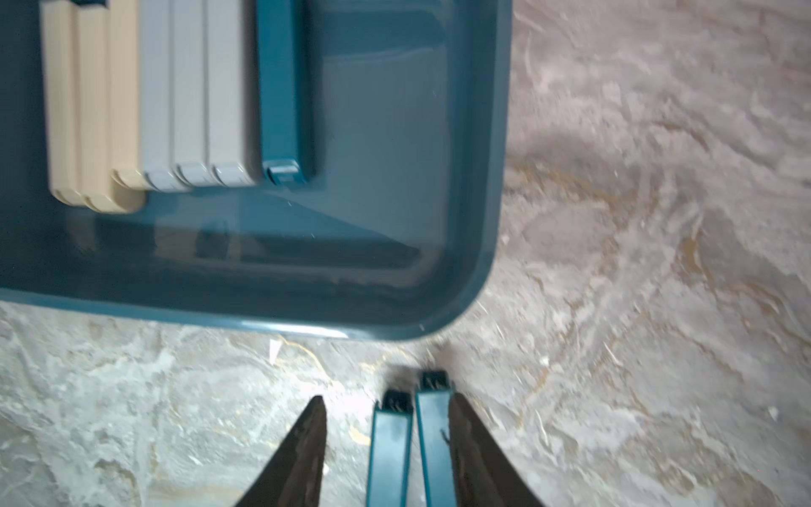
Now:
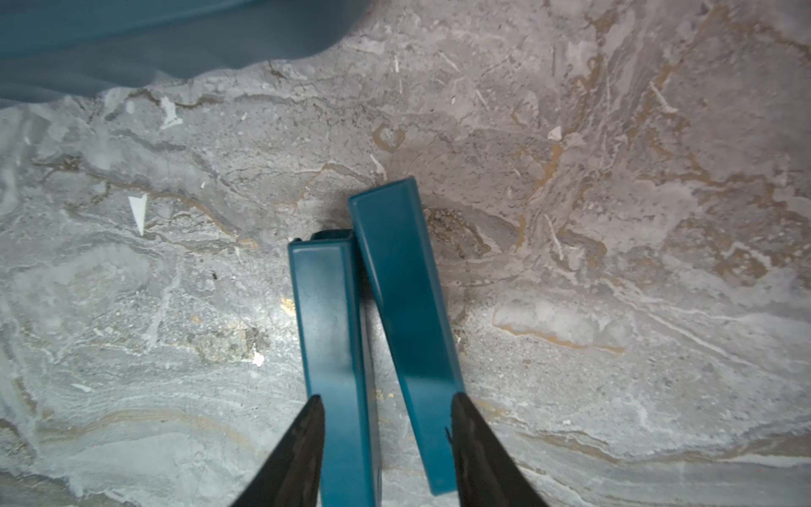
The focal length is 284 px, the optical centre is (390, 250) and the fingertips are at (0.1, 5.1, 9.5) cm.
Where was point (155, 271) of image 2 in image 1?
[272, 390]
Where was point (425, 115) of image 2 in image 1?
[464, 333]
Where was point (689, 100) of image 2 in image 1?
[629, 360]
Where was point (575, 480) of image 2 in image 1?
out of view
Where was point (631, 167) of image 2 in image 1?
[594, 393]
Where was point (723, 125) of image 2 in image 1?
[653, 380]
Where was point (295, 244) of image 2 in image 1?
[379, 410]
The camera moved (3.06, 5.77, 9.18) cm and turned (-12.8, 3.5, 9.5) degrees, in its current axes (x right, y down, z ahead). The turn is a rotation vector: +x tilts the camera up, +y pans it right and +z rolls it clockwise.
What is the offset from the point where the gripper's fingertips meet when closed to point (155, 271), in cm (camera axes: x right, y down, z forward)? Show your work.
Same point in image 1: (272, 390)
Lens distortion: small
Without the rotation = (272, 390) rotated by (12.8, -3.5, -9.5) degrees = (281, 338)
Parallax in x = 281 - 155 = 126 px
Pixels from centre = 281 - 390 = -109 px
Depth = (focal length * move right - pixels from centre * move ahead) / parallax = (284 * 3.06 - (-109) * 9.18) / 126 = (869.04 - (-1000.62)) / 126 = 1869.66 / 126 = 14.8 cm
Right of the camera = (x - centre x) * depth / focal length = (155 - 390) * 14.8 / 284 = -12.2 cm
Down from the camera = (y - centre y) * depth / focal length = (271 - 250) * 14.8 / 284 = 1.1 cm
From the fingertips = (right, down, depth) - fingertips = (-12.2, 1.1, 14.8) - (0.1, 5.1, 9.5) = (-12.3, -4.0, 5.3) cm
Between the fingers? no
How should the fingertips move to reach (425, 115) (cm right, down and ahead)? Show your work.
Same point in image 1: (464, 333)
Lens distortion: small, but non-square pixels can throw off triangulation
Depth ~ 12.8 cm
Right of the camera ~ 1.6 cm
Down from the camera ~ -5.7 cm
From the fingertips = (right, down, depth) - fingertips = (1.6, -5.7, 12.8) - (0.1, 5.1, 9.5) = (1.5, -10.8, 3.3) cm
Between the fingers? no
